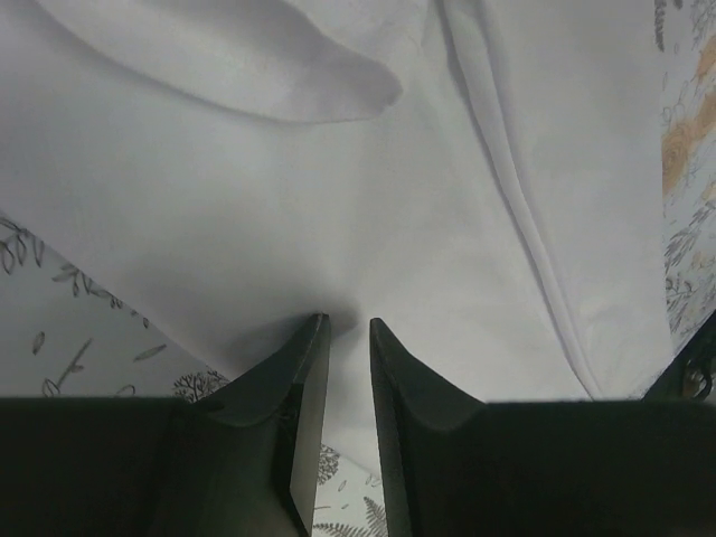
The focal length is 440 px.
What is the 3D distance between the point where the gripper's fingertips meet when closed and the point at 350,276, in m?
0.02

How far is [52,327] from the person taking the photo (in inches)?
4.26

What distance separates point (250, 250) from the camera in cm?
12.9

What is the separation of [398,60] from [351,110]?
0.02 m

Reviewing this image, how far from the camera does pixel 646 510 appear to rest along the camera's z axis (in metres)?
0.03

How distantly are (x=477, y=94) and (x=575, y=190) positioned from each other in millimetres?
89

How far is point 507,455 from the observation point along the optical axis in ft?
0.10

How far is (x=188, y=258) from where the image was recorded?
12.0cm

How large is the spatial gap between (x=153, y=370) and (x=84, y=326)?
0.02 metres

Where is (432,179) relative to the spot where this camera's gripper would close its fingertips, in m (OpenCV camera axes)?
(0.031, -0.051, 0.007)

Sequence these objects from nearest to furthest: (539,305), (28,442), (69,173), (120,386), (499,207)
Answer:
(28,442) < (69,173) < (120,386) < (499,207) < (539,305)

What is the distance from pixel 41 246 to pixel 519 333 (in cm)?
20.6

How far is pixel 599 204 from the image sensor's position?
229mm

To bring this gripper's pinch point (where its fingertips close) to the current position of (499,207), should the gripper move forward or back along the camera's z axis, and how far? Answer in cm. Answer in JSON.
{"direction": "forward", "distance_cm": 3.3}

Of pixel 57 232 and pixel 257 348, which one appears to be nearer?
pixel 57 232

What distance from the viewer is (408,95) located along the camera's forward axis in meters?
0.14

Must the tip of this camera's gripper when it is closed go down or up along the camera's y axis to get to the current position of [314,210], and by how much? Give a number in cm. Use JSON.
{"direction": "up", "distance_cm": 3.7}

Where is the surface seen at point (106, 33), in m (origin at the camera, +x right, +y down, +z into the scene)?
(-0.051, -0.051, 0.092)

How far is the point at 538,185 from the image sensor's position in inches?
7.51

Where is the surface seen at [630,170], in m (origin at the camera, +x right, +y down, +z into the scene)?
(0.152, -0.055, 0.234)

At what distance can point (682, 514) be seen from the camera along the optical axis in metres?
0.03

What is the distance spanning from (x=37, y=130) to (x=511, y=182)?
0.16 m

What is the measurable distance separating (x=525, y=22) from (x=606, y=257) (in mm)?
154

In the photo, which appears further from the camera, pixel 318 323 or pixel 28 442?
pixel 318 323

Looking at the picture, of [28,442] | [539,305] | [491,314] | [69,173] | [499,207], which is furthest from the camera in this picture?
[539,305]

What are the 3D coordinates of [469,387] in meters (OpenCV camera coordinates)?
(0.060, 0.057, 0.218)

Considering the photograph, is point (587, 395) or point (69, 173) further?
point (587, 395)
